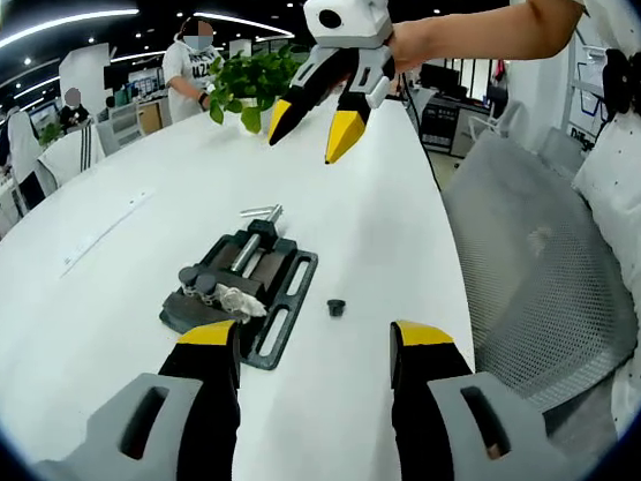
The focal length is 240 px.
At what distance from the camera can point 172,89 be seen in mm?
1093

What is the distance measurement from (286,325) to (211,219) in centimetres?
23.4

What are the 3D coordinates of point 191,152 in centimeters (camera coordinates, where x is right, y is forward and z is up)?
(-39.3, 63.6, 26.2)

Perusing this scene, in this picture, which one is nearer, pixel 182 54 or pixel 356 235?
pixel 356 235

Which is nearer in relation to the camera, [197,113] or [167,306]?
[167,306]

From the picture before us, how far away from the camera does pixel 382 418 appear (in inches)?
6.30

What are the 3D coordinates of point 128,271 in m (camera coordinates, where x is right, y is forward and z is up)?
(-0.273, 0.268, -0.051)

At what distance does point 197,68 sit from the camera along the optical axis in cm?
108.2

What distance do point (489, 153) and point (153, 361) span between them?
0.524 meters

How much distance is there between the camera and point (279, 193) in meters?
0.437

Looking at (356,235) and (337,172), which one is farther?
(337,172)

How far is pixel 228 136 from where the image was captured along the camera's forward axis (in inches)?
29.34

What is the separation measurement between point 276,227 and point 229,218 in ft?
0.272

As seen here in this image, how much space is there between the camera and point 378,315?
0.244 metres

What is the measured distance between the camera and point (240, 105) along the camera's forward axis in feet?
2.025

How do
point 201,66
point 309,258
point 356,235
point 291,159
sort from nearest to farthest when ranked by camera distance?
point 309,258
point 356,235
point 291,159
point 201,66

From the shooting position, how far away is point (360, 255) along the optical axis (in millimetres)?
315

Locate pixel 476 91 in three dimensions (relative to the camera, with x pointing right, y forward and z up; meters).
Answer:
(3.221, 3.490, 2.900)

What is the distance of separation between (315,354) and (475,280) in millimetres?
218

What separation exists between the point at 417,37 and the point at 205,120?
113.2cm

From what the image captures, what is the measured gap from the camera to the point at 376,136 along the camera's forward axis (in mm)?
744

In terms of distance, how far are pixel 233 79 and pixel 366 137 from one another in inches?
18.02

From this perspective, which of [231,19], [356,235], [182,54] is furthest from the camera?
[231,19]
